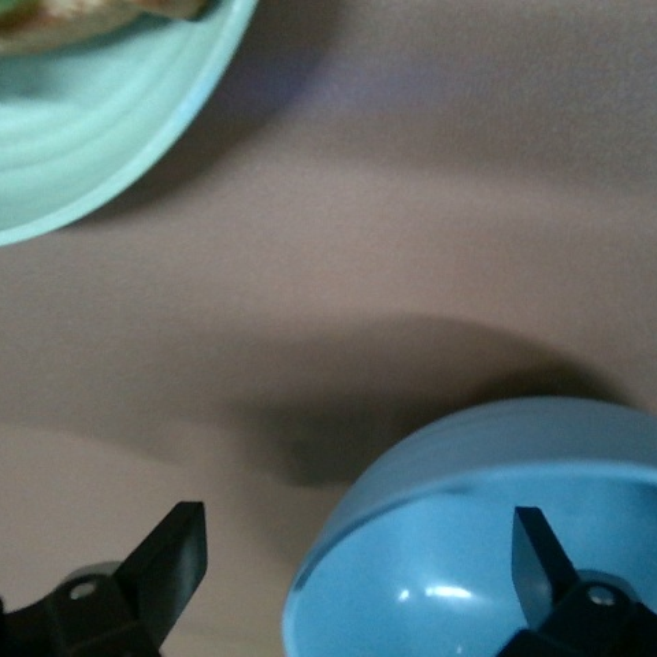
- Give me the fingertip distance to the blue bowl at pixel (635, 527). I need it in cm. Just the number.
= 8.7
